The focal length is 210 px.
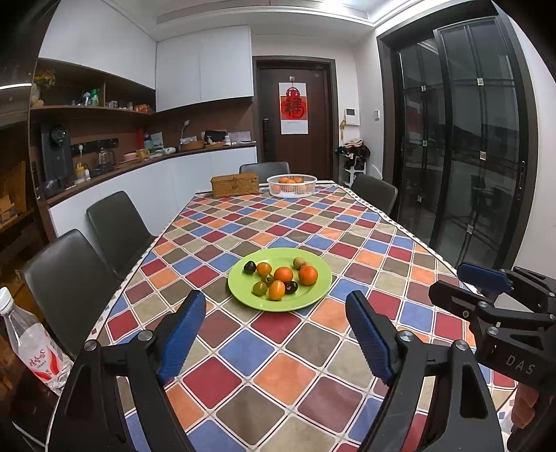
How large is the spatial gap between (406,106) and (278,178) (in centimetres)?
151.1

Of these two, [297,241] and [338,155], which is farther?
[338,155]

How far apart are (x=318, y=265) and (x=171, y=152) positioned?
6.827 ft

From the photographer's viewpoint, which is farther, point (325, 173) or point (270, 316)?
point (325, 173)

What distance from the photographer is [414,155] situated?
1525 mm

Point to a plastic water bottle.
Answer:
[27, 344]

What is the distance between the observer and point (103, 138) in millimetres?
1206

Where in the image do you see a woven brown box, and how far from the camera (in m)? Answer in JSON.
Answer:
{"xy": [235, 186], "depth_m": 1.074}

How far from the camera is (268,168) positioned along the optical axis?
1438 millimetres

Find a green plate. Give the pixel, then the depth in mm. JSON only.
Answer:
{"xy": [312, 299], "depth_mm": 370}

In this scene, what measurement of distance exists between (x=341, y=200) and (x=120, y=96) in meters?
2.09

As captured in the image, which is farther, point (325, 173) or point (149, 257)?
point (325, 173)

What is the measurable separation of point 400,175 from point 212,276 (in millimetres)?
2027

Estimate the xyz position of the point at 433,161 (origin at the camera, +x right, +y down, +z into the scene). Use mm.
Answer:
(1253, -594, 1275)

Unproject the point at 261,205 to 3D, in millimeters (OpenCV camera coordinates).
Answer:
(-63, -136, 925)

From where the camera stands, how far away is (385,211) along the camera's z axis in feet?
2.57

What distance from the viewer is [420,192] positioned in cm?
154.3

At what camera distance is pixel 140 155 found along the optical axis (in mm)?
1676

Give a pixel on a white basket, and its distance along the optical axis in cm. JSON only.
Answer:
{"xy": [291, 186], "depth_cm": 98.3}

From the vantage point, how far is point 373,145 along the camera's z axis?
1958 millimetres

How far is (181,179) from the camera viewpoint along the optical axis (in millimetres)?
1969
